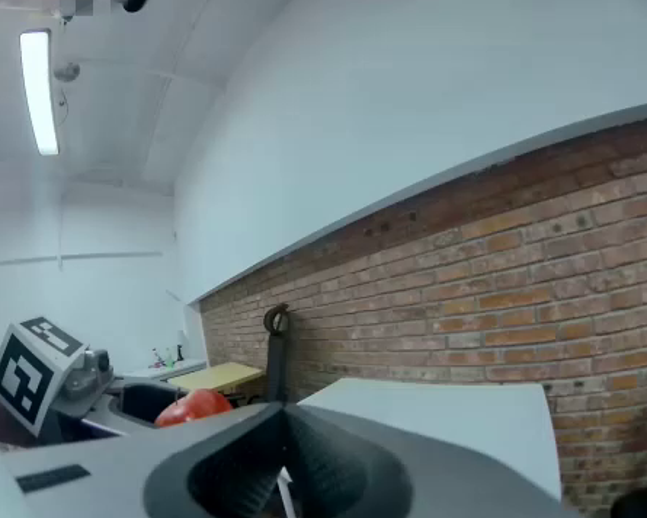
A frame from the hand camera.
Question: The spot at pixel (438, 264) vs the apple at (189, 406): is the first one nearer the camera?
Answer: no

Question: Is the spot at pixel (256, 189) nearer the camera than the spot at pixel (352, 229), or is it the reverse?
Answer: the spot at pixel (352, 229)

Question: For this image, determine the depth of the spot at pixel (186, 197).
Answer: 203.1 centimeters

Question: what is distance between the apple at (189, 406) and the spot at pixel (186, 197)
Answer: 242.1 centimeters

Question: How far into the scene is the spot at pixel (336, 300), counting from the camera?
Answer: 99.7 centimeters

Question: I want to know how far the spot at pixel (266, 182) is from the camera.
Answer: 113.0 centimeters

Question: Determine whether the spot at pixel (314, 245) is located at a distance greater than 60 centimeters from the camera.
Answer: yes

